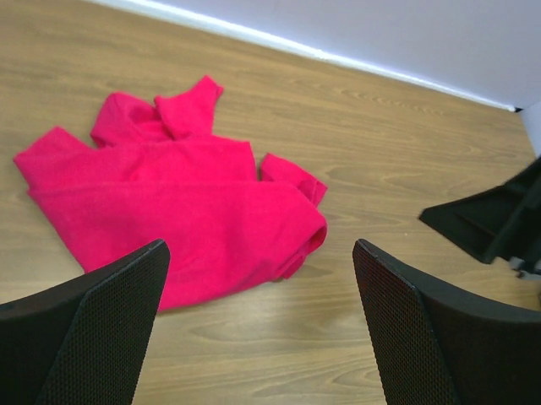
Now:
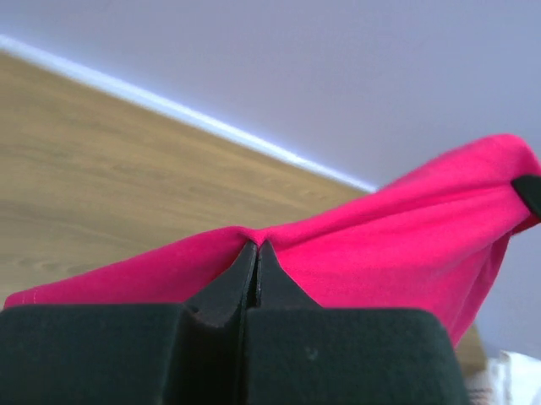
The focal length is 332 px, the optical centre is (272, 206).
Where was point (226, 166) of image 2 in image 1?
[240, 70]
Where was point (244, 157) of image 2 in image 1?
[260, 57]
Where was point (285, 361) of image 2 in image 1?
on the gripper
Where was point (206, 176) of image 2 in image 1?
[217, 84]
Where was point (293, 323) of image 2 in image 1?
on the gripper
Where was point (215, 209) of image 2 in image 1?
[233, 119]
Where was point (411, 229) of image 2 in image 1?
out of view
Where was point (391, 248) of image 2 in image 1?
out of view
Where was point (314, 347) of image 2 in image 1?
on the gripper
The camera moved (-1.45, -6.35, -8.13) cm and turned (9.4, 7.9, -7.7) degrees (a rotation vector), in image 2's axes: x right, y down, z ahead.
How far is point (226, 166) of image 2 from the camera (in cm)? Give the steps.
Same point in image 1: (240, 70)
Lens distortion: small
Without the rotation = (240, 70) rotated by (-9.4, -7.9, 7.7) degrees = (210, 122)
Shift in y = 122 − 166 = -44 px
Pixels from centre = 122 − 206 = -84 px
Depth = (focal length × move down − pixels from centre × move ahead) ÷ shift = (332 × (-6.35) − (-84) × (-8.13)) ÷ (-44) = (-2108.2 − 682.92) ÷ (-44) = -2791.12 ÷ (-44) = 63.4 cm
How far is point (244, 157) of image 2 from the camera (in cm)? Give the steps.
Same point in image 1: (260, 57)
Lens distortion: small
Without the rotation = (260, 57) rotated by (-9.4, -7.9, 7.7) degrees = (231, 114)
Shift in y = 114 − 157 = -43 px
Pixels from centre = 114 − 206 = -92 px
Depth = (focal length × move down − pixels from centre × move ahead) ÷ shift = (332 × (-6.35) − (-92) × (-8.13)) ÷ (-43) = (-2108.2 − 747.96) ÷ (-43) = -2856.16 ÷ (-43) = 66.4 cm
